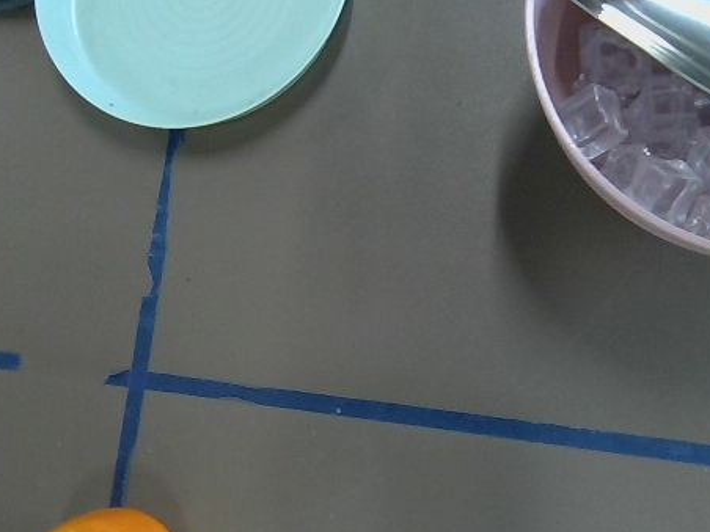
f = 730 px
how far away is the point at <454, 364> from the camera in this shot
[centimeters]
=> It's roughly 36.7 cm from the lens.
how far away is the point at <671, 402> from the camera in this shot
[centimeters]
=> It's roughly 34.3 cm from the lens.
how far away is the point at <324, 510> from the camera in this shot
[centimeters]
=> It's roughly 36.8 cm from the lens.
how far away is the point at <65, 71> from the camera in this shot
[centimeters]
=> It's roughly 41.9 cm from the lens.
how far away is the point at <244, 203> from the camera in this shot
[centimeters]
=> It's roughly 40.4 cm from the lens.
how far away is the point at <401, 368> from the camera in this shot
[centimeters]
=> It's roughly 37.2 cm from the lens.
